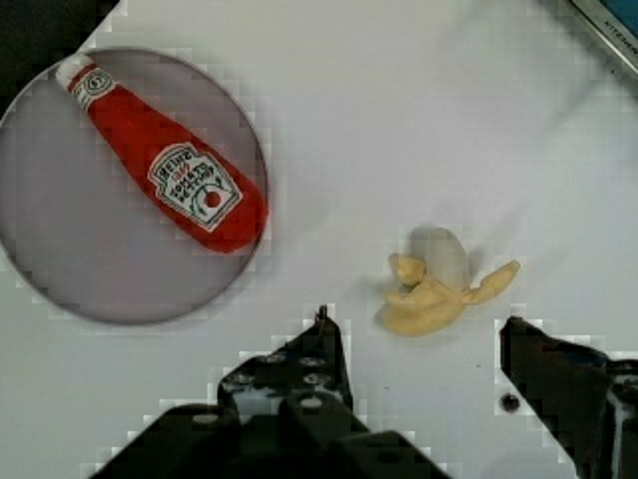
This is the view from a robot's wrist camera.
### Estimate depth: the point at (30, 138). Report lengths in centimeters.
roughly 52.6 centimeters

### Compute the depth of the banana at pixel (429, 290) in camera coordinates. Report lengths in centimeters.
roughly 54.3 centimeters

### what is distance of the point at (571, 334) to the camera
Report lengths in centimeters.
roughly 56.3 centimeters

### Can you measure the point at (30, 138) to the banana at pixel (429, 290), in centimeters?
roughly 37.1 centimeters

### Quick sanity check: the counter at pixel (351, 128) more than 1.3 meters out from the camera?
no

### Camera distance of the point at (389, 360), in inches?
roughly 21.8 inches

